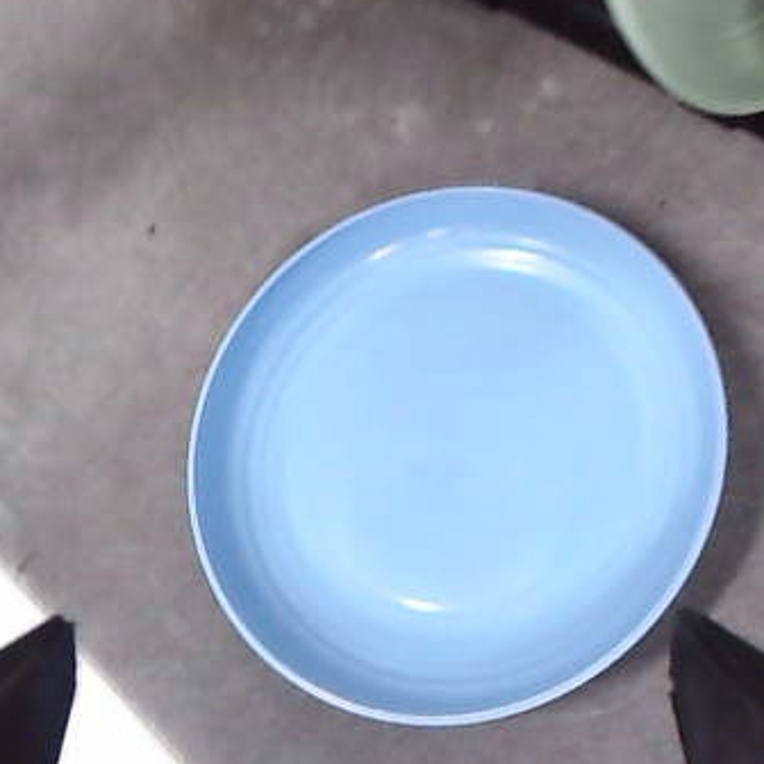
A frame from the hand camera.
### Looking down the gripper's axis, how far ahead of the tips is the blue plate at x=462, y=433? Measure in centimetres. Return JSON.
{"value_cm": 25.0}

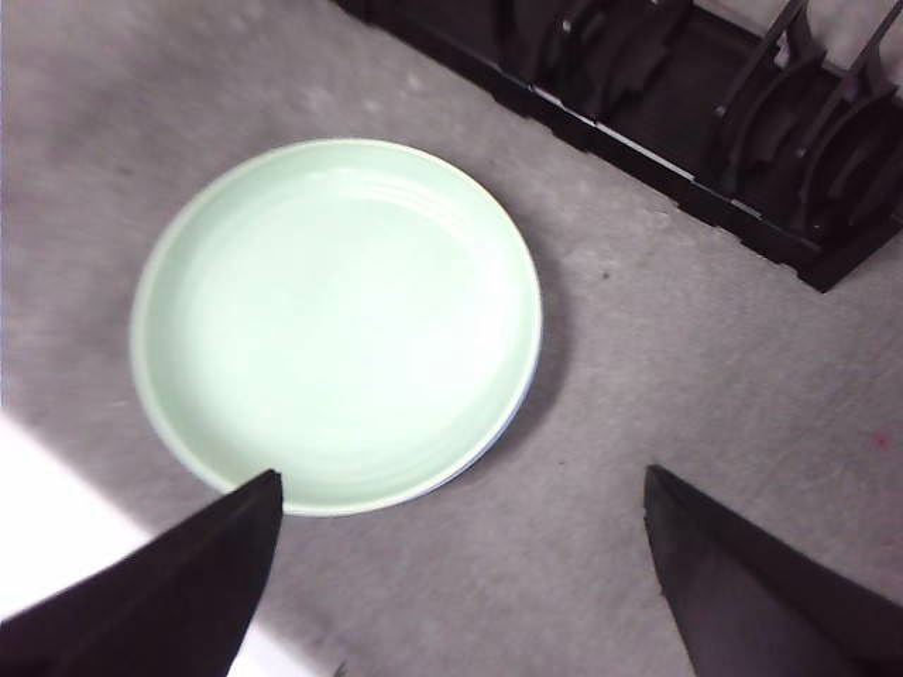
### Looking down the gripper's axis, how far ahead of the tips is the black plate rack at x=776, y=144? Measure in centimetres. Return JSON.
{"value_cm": 25.9}

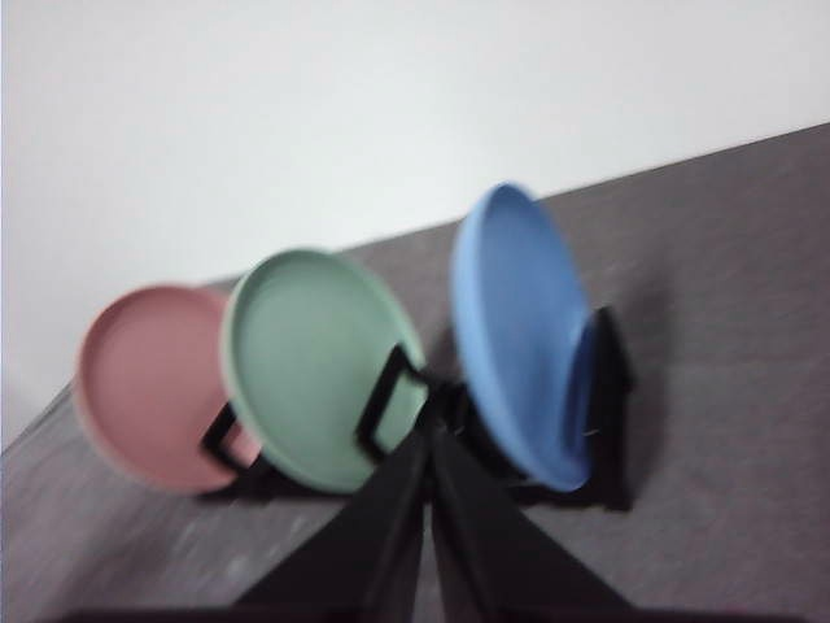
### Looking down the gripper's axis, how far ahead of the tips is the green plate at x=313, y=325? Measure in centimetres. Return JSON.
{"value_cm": 34.1}

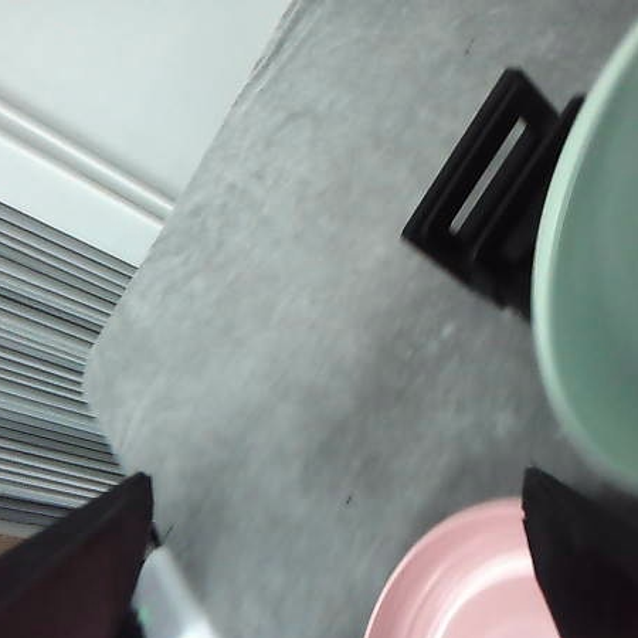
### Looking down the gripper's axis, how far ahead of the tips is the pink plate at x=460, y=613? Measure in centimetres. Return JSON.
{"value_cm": 17.4}

